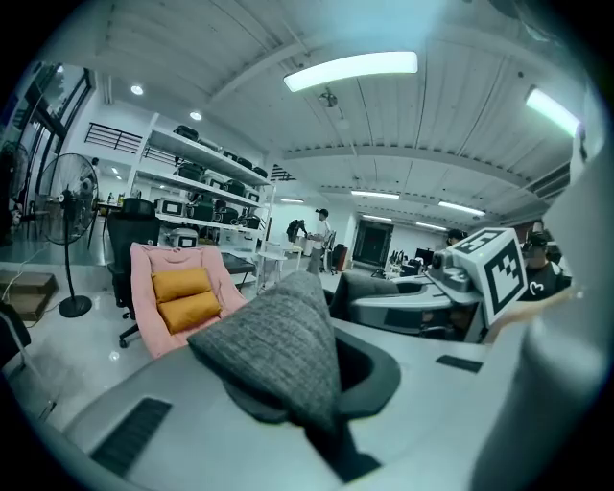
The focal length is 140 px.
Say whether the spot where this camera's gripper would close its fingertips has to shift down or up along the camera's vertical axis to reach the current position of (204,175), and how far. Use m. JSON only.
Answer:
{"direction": "up", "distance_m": 1.028}

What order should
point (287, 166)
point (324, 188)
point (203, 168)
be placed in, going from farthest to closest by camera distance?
point (324, 188) > point (287, 166) > point (203, 168)

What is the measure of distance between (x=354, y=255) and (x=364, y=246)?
0.566 m

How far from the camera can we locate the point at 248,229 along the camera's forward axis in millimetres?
2196

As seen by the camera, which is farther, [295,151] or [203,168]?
[295,151]

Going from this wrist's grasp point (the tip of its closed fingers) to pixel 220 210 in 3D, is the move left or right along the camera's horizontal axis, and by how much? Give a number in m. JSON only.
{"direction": "left", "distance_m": 1.294}

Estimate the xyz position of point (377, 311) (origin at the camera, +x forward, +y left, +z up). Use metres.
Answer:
(0.121, -0.066, -0.062)

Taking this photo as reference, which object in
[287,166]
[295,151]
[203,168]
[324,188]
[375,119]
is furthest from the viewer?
[324,188]

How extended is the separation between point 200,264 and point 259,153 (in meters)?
2.862

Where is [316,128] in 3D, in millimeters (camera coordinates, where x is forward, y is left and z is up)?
(2095, -154, 2019)

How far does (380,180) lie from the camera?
3.413 metres

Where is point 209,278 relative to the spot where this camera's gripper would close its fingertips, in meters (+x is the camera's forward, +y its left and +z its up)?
(0.816, 0.717, -0.192)

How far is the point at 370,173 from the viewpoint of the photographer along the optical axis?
125.45 inches

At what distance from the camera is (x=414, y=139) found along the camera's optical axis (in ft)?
5.467

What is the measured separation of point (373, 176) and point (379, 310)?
4031 millimetres

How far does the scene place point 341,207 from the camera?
5.488 m

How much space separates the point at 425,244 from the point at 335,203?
167.97 inches

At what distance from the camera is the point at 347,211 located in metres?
5.397

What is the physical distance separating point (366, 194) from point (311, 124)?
2265 millimetres

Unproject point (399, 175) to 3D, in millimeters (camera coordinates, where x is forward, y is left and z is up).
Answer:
(2883, -2172, 1627)

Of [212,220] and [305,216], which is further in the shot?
[305,216]

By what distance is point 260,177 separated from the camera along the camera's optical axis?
84.65 inches

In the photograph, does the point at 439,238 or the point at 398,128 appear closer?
the point at 398,128

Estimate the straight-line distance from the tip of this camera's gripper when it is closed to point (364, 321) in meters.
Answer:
0.058

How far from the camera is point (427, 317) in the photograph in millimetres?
99

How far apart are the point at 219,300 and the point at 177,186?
72.87 inches

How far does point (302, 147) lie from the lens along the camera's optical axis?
2.787 meters
